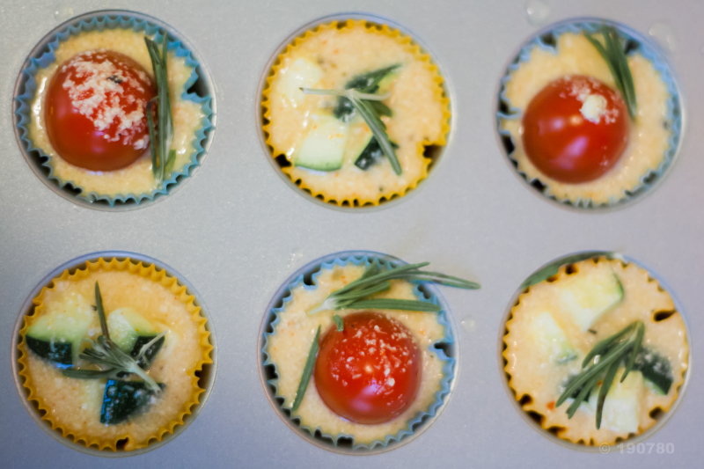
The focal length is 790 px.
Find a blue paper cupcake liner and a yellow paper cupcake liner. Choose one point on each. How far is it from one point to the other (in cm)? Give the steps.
Blue paper cupcake liner: pixel (49, 58), depth ~ 19.6 cm
Yellow paper cupcake liner: pixel (192, 372), depth ~ 19.5 cm
Difference across the image ~ 8.6 cm
Depth difference = 19.6 - 19.5 = 0.1 cm
Straight-line distance = sqrt(difference across the image**2 + depth difference**2) = sqrt(8.6**2 + 0.1**2) = 8.6 cm
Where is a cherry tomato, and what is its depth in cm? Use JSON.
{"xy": [99, 110], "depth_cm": 18.3}
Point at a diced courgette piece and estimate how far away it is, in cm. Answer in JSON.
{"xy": [590, 295], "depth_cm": 20.0}
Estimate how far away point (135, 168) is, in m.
0.20
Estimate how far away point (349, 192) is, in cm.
20.1
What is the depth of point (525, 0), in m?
0.20
